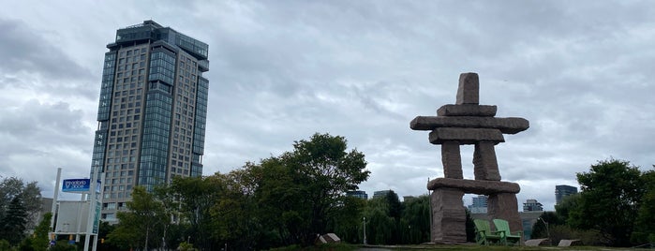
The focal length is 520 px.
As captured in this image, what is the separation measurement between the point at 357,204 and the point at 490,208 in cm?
799

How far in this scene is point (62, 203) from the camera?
23844mm

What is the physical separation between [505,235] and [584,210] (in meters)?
16.5

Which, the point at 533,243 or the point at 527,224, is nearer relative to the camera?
the point at 533,243

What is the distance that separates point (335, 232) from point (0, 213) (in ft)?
113

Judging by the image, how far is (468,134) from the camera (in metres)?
26.1

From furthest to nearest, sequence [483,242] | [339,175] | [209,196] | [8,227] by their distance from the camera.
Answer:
1. [8,227]
2. [209,196]
3. [339,175]
4. [483,242]

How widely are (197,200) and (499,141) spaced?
2316 cm

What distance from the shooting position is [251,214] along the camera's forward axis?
35.2 m

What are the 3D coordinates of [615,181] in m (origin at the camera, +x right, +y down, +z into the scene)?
(19.12, 3.71, 34.66)

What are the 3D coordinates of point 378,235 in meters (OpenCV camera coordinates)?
(4.32, 9.40, 44.50)

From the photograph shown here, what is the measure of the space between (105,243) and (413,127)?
44.9 m

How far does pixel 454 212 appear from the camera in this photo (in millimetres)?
25094

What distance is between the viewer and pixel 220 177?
38.7 meters

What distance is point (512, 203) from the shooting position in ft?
86.2

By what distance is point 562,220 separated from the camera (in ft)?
175

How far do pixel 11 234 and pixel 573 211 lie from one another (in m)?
47.4

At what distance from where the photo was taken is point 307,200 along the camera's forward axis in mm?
31891

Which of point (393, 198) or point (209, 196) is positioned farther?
point (393, 198)

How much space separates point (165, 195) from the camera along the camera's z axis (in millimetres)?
40125

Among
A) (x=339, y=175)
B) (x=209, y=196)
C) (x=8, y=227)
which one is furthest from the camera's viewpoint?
(x=8, y=227)

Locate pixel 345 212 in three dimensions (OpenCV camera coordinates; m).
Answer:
(1.09, 5.31, 31.92)

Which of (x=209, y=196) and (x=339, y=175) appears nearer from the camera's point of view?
(x=339, y=175)
